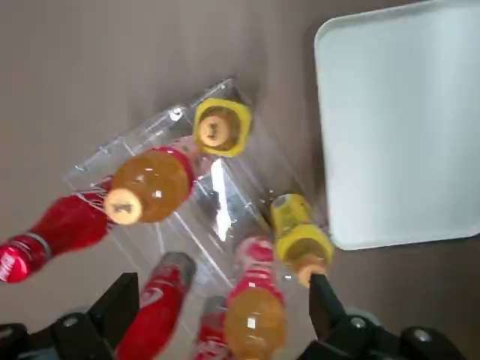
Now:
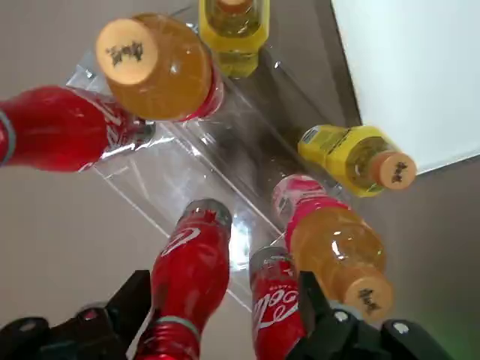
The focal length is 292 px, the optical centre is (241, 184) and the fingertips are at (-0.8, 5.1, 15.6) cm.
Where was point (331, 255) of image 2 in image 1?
[246, 331]
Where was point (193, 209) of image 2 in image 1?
[165, 265]
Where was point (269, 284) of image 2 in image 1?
[208, 333]
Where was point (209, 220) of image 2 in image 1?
[173, 280]
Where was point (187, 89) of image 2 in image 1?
[167, 204]
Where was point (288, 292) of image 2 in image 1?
[218, 343]
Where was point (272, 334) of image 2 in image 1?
out of view
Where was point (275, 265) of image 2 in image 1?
[216, 317]
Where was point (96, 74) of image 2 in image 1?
[111, 151]
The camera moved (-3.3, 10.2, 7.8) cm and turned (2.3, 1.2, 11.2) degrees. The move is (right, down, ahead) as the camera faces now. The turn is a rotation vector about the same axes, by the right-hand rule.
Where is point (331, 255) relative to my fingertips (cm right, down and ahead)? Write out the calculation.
Same point in image 1: (246, 331)
Lens distortion: small
Without the rotation = (246, 331) rotated by (-2.3, -1.2, -11.2) degrees = (270, 342)
Parallax in y = 342 − 255 = 87 px
Pixels from centre = 342 − 184 = 158 px
Depth = (focal length × move down − pixels from centre × move ahead) ÷ parallax = (292 × 10.2 − 158 × 7.8) ÷ 87 = (2978.4 − 1232.4) ÷ 87 = 1746 ÷ 87 = 20.1 cm
Right of the camera = (x − centre x) × depth ÷ focal length = (331 − 241) × 20.1 ÷ 292 = 6.2 cm
Down from the camera = (y − centre y) × depth ÷ focal length = (255 − 184) × 20.1 ÷ 292 = 4.9 cm
Offset = (right, down, depth) − fingertips = (6.2, 4.9, 20.1) − (-0.8, 5.1, 15.6) = (7.0, -0.2, 4.5) cm
Between the fingers? no
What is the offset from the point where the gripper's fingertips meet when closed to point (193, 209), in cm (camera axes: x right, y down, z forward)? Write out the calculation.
Same point in image 1: (165, 265)
Lens distortion: small
Without the rotation = (165, 265) rotated by (-2.3, -1.2, -11.2) degrees = (176, 292)
Parallax in y = 292 − 209 = 83 px
Pixels from centre = 292 − 184 = 108 px
Depth = (focal length × move down − pixels from centre × move ahead) ÷ parallax = (292 × 10.2 − 108 × 7.8) ÷ 83 = (2978.4 − 842.4) ÷ 83 = 2136 ÷ 83 = 25.7 cm
Right of the camera = (x − centre x) × depth ÷ focal length = (193 − 241) × 25.7 ÷ 292 = -4.2 cm
Down from the camera = (y − centre y) × depth ÷ focal length = (209 − 184) × 25.7 ÷ 292 = 2.2 cm
Offset = (right, down, depth) − fingertips = (-4.2, 2.2, 25.7) − (-0.8, 5.1, 15.6) = (-3.4, -2.9, 10.1) cm
Between the fingers? no
